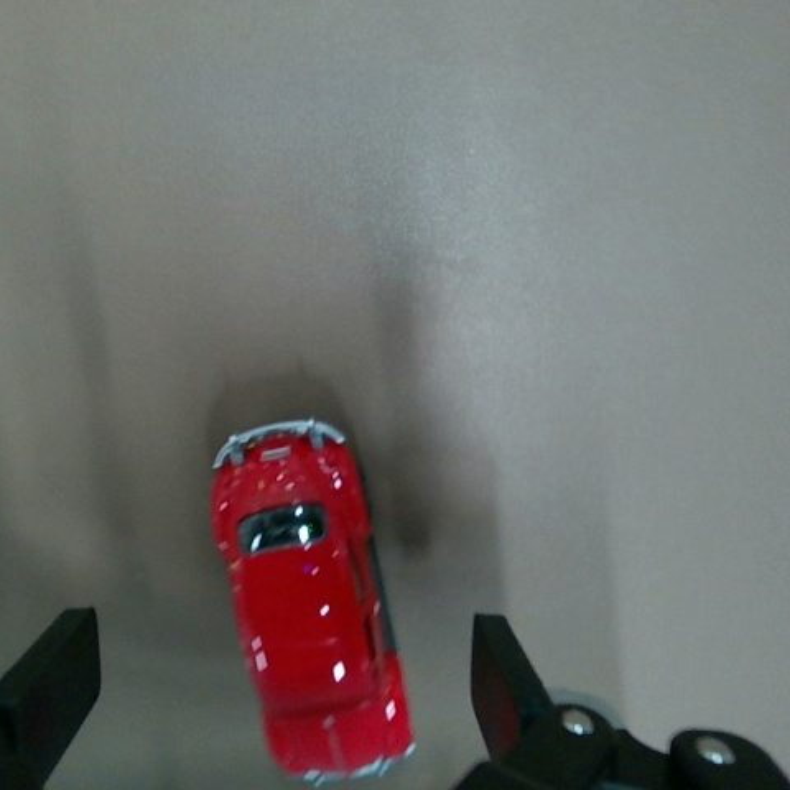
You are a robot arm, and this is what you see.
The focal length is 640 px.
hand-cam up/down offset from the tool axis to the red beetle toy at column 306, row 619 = Up 0.1 inches
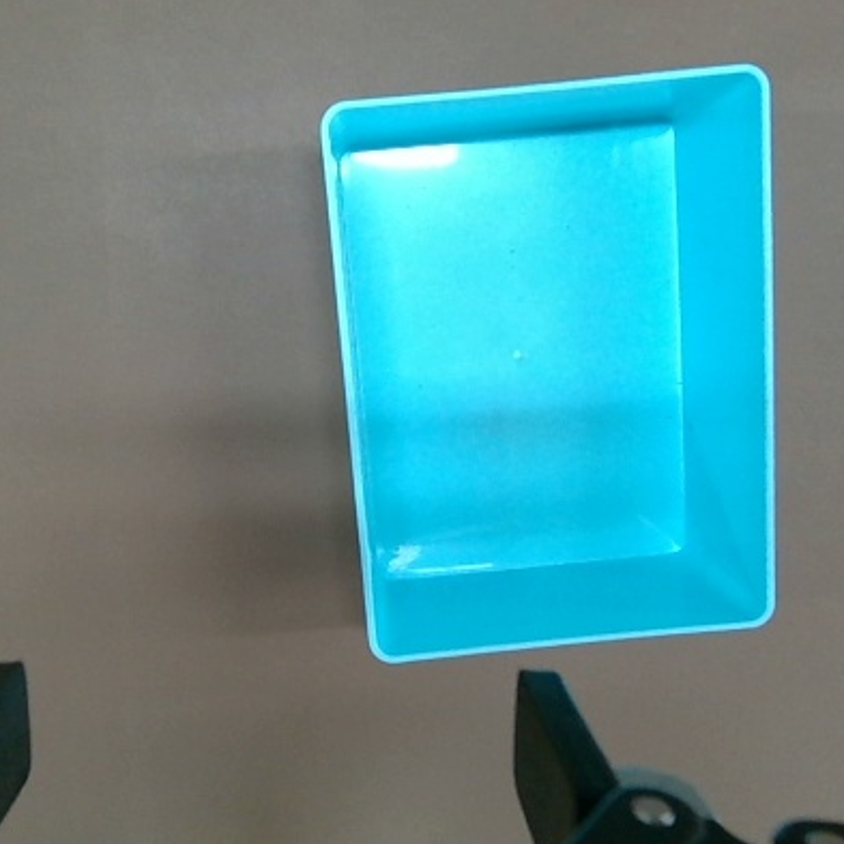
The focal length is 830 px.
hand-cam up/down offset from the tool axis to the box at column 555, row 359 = Up 1.3 inches
